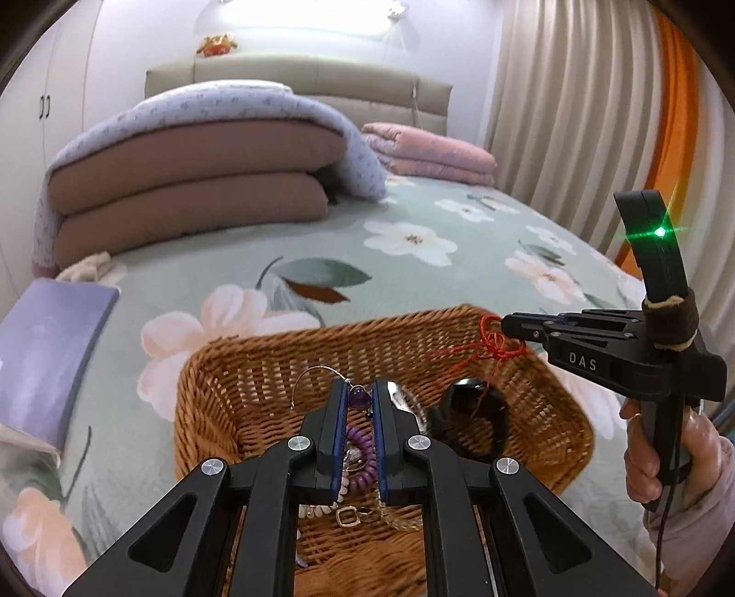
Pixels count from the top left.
<question>8.7 cm — is the purple heart pendant @ column 359, row 398 closer than that to the camera? (Y/N)</question>
<answer>N</answer>
<question>What distance separates the pink blanket @ column 427, row 152 from the camera? Answer in centimeters.</question>
<answer>105.5 cm</answer>
<question>The wicker basket @ column 322, row 340 or the point at column 405, row 110: which one is nearer the camera?</question>
<answer>the wicker basket @ column 322, row 340</answer>
